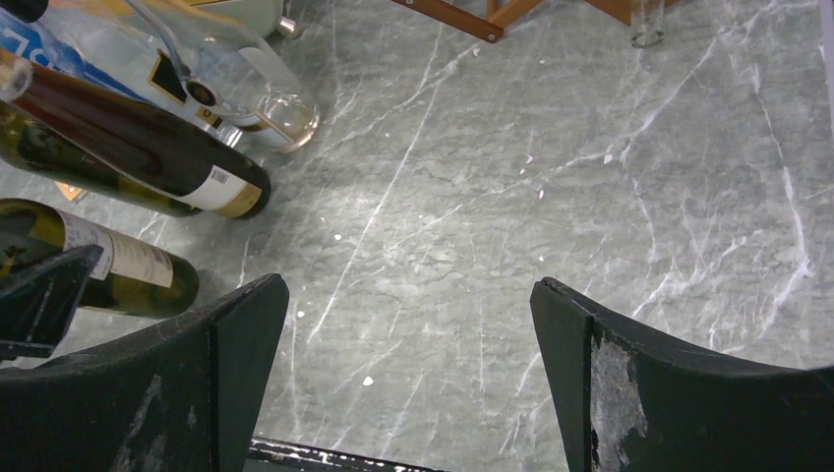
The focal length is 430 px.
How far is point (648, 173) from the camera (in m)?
0.420
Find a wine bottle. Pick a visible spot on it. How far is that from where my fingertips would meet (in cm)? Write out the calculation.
Where the fingertips would meet: pixel (408, 287), depth: about 14.9 cm
Wine bottle: pixel (238, 79), depth: about 40.3 cm
Ahead = object depth - fingertip depth = 40.3 - 14.9 = 25.4 cm
Right of the fingertips: about -17.1 cm
Down from the fingertips: about -16.6 cm
Straight-line distance = sqrt(ahead^2 + right^2 + down^2) = sqrt(25.4^2 + (-17.1)^2 + (-16.6)^2) = 34.8 cm
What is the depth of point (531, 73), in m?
0.471
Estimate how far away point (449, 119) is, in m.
0.482
